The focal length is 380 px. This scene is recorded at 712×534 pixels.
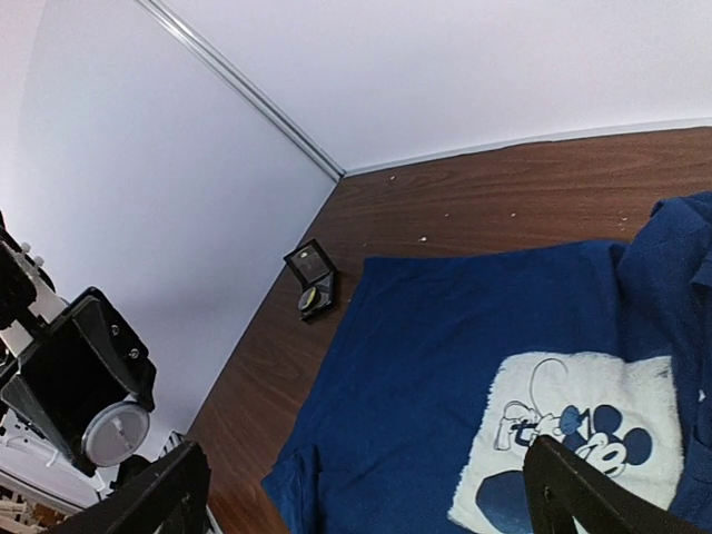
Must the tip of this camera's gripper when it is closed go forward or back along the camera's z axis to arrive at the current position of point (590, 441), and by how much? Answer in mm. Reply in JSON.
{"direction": "forward", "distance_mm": 141}

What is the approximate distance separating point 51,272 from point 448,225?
2.312 feet

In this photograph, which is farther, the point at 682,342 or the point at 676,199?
the point at 676,199

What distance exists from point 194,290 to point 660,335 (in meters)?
0.767

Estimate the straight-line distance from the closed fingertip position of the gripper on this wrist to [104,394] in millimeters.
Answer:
197

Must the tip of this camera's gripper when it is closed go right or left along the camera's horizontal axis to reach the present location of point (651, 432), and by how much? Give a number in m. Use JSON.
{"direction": "right", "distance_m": 0.211}

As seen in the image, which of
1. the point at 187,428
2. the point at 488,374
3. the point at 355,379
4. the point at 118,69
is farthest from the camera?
the point at 187,428

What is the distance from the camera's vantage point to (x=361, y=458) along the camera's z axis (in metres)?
0.374

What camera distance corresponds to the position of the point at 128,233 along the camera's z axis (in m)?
0.639

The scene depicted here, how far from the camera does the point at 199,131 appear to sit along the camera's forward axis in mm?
719

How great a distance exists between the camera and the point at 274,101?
2.589 feet

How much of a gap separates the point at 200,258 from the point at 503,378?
0.632m

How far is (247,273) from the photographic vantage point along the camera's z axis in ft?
2.629

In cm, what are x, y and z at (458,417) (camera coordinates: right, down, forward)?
(9.3, 14.7, 33.2)

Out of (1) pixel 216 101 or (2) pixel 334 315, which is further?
(1) pixel 216 101

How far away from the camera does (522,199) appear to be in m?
0.442

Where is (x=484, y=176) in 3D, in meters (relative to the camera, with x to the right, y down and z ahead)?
(0.179, -0.128, 0.521)

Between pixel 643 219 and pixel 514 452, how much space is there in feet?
0.848

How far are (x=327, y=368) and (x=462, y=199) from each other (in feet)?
0.998

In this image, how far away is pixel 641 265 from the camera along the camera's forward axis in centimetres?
25.8

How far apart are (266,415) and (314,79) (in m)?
0.600

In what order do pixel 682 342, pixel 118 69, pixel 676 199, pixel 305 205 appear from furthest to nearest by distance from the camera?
pixel 305 205 → pixel 118 69 → pixel 676 199 → pixel 682 342

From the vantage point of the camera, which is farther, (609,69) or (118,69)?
(118,69)

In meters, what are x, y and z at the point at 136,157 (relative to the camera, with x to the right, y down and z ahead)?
(-0.447, -0.212, 0.638)

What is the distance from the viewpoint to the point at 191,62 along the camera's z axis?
0.690 metres

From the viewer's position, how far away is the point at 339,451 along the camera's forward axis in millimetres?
399

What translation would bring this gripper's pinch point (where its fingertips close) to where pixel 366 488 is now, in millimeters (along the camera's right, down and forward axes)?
(4, 179, 253)
